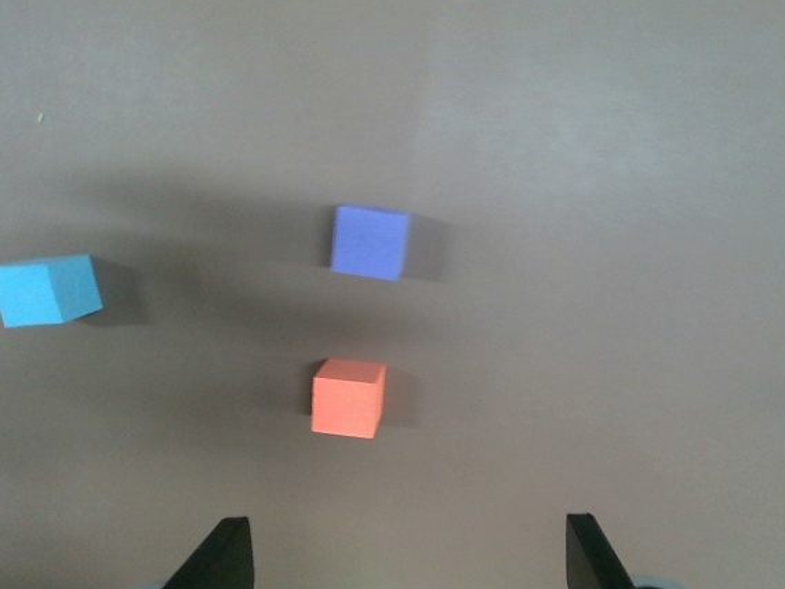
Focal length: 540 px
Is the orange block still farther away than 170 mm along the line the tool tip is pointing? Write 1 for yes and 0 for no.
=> 1
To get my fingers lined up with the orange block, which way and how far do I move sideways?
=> 80 mm to the left.
